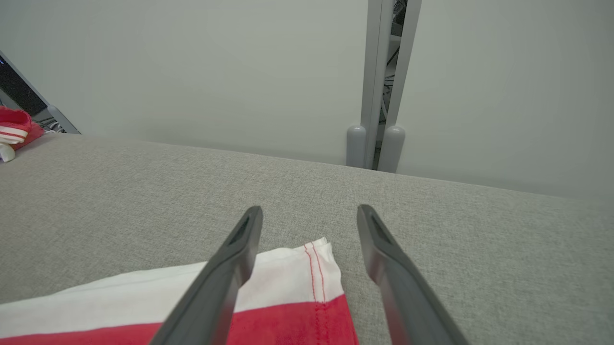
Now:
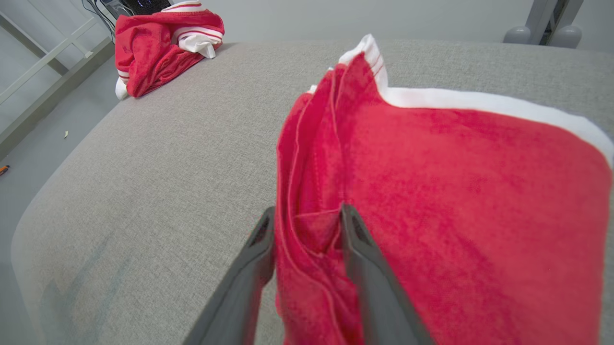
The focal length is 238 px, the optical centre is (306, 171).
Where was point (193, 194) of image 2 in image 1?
out of view
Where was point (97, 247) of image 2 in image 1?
out of view
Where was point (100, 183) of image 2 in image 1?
out of view
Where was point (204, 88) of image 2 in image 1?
out of view
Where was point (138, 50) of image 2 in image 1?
out of view
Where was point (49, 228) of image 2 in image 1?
out of view
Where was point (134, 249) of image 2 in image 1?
out of view
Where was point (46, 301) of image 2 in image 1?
out of view
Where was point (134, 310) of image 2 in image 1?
out of view
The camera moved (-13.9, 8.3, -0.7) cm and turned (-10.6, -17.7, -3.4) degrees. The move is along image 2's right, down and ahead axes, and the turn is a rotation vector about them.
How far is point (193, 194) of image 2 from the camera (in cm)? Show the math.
Match in image 1: out of view, so can't triangulate
Depth ≈ 20.4 cm
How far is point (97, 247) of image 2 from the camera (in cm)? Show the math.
Match in image 1: out of view, so can't triangulate
Depth ≈ 20.4 cm
